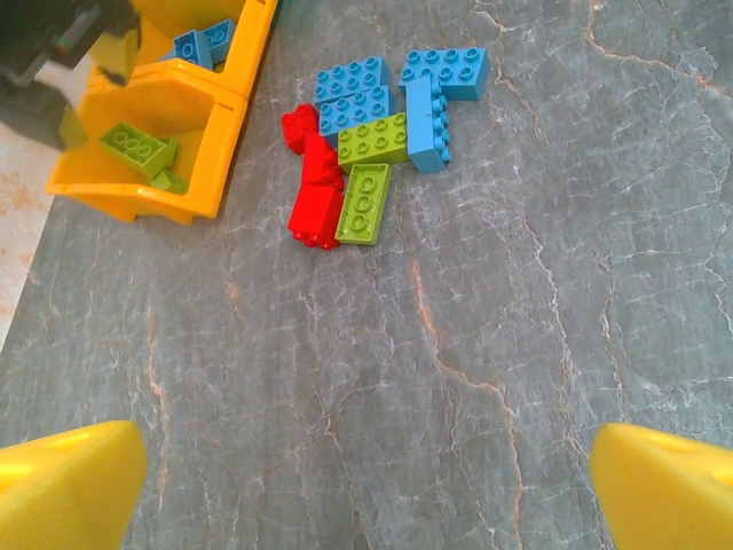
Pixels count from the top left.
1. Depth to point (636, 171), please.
roughly 280 mm
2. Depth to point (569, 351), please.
roughly 268 mm
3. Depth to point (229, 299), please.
roughly 397 mm
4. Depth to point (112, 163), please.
roughly 481 mm
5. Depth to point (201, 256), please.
roughly 429 mm
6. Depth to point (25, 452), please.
roughly 75 mm
